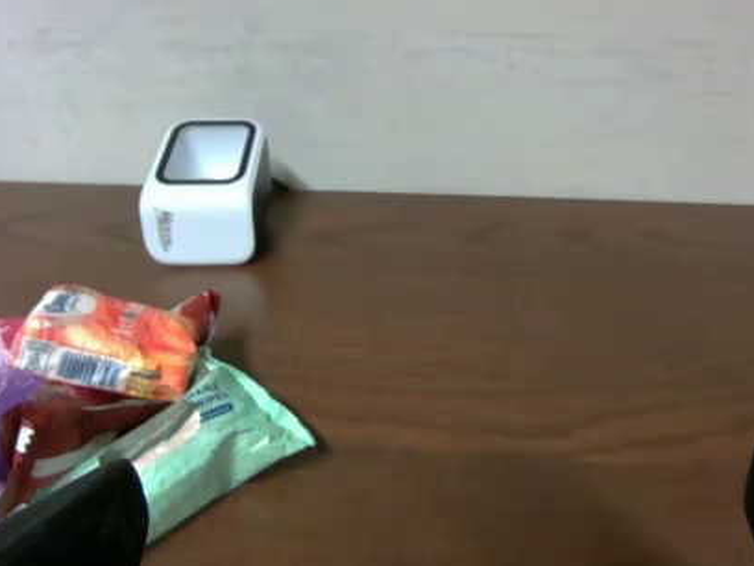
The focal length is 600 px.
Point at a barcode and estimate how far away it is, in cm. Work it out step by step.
Pixel: (85, 369)
Endpoints: (57, 363), (119, 376)
Apparent span = √((119 − 57)² + (376 − 363)²) = 63 px
True span ≈ 2.6 cm
Depth = focal length × true span / apparent span = 600 × 2.6 / 63 = 24.8 cm
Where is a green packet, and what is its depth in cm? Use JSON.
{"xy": [224, 433], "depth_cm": 27.5}
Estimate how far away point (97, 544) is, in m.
0.081
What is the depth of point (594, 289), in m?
0.454
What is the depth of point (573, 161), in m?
0.584
